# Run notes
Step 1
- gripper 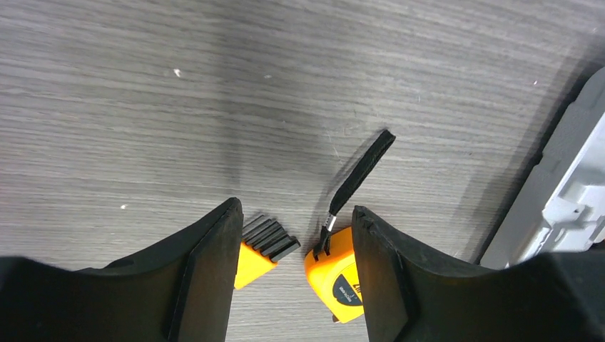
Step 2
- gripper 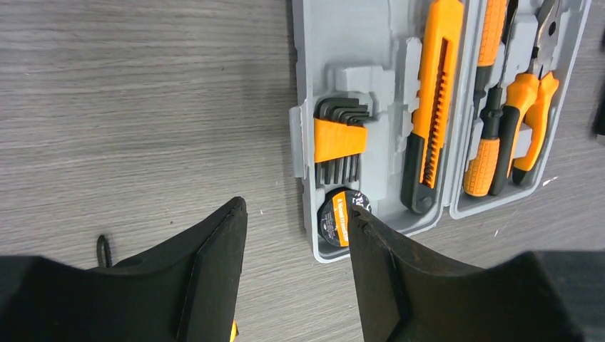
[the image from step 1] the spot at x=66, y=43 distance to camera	4.4 inches
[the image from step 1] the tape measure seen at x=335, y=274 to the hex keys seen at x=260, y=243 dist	1.8 inches
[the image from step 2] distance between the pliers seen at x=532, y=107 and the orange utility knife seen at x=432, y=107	4.8 inches
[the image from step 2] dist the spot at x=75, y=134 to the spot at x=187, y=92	2.4 inches
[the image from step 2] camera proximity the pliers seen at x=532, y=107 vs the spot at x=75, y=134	the spot at x=75, y=134
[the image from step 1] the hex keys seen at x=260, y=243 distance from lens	6.9 inches
